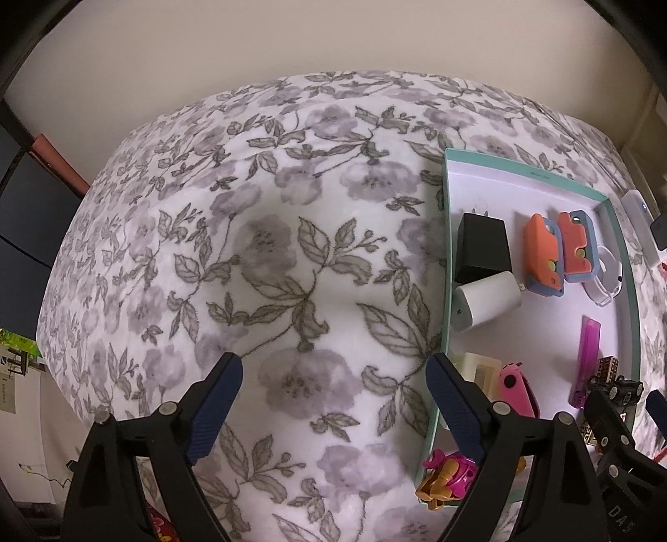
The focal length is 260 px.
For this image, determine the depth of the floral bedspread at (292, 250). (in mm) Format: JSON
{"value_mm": 228}
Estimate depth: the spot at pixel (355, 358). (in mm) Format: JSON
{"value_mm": 186}
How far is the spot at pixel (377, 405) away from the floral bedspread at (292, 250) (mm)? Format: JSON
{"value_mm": 149}
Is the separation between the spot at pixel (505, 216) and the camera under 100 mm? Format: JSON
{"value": false}
